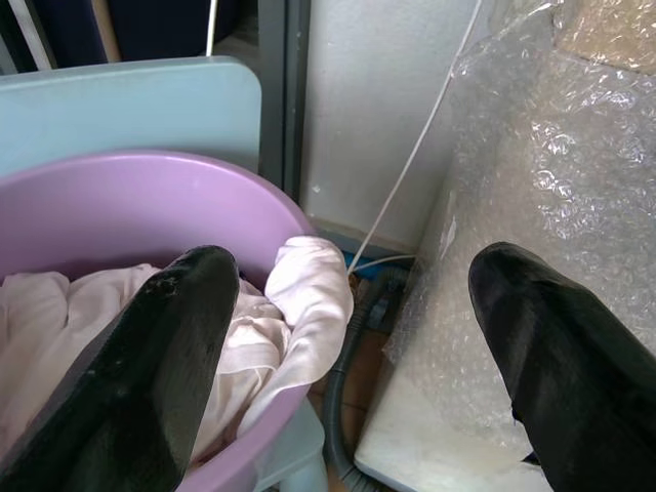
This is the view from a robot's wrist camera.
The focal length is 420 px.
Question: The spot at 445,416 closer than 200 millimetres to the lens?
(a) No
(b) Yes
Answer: a

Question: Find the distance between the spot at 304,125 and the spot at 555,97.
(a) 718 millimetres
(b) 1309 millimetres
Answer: a

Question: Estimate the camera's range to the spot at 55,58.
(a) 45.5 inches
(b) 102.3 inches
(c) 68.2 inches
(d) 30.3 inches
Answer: a

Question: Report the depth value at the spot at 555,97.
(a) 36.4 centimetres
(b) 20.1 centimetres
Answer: b

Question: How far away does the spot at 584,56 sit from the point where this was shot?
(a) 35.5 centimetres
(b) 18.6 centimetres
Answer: b

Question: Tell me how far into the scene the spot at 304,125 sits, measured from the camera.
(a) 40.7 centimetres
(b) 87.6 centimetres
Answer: b

